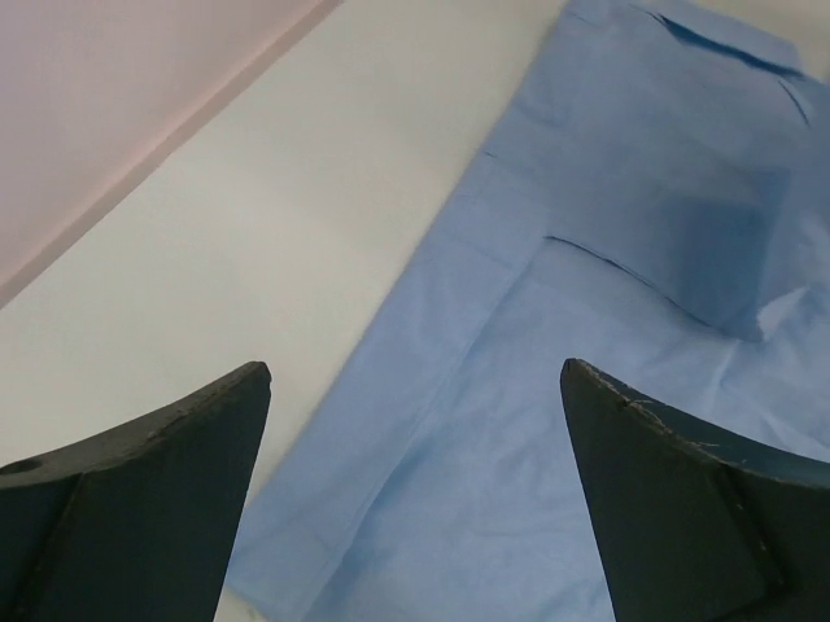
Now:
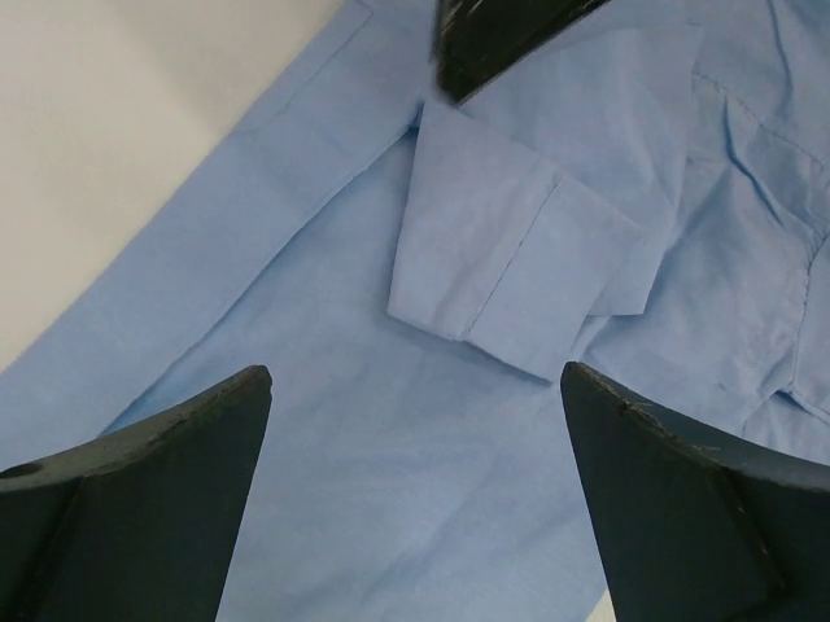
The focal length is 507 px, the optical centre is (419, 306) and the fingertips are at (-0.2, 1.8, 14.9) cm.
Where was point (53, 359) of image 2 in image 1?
[317, 449]
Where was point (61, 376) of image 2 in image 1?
[327, 461]
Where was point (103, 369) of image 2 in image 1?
[357, 452]
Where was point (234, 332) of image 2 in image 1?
[444, 410]
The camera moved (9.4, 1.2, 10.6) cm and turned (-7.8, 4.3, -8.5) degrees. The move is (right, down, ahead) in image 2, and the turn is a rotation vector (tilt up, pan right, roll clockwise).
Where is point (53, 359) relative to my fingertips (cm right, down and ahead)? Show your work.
In image 1: (317, 449)
Lens distortion: small
Corrected for the turn = (317, 449) rotated by (7.8, -4.3, 8.5) degrees = (265, 360)
Parallax in x = 265 - 53 = 212 px
Pixels from centre = 265 - 419 = -154 px
Depth = (focal length · move right - pixels from centre · move ahead) / parallax = (507 · 9.4 - (-154) · 10.6) / 212 = (4765.8 - (-1632.4)) / 212 = 6398.2 / 212 = 30.2 cm
Right of the camera ≈ -22.1 cm
Down from the camera ≈ 3.3 cm
From the fingertips = (right, down, depth) - fingertips = (-22.1, 3.3, 30.2) - (-0.2, 1.8, 14.9) = (-21.9, 1.5, 15.3) cm
If I closed now, would that point be between the fingertips? no
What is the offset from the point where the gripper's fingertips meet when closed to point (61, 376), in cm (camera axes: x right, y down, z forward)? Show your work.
In image 1: (327, 461)
Lens distortion: small
Corrected for the turn = (327, 461) rotated by (7.8, -4.3, 8.5) degrees = (274, 373)
Parallax in x = 274 - 61 = 213 px
Pixels from centre = 274 - 419 = -145 px
Depth = (focal length · move right - pixels from centre · move ahead) / parallax = (507 · 9.4 - (-145) · 10.6) / 213 = (4765.8 - (-1537)) / 213 = 6302.8 / 213 = 29.6 cm
Right of the camera ≈ -21.2 cm
Down from the camera ≈ 4.2 cm
From the fingertips = (right, down, depth) - fingertips = (-21.2, 4.2, 29.6) - (-0.2, 1.8, 14.9) = (-21.0, 2.4, 14.7) cm
If I closed now, would that point be between the fingertips? no
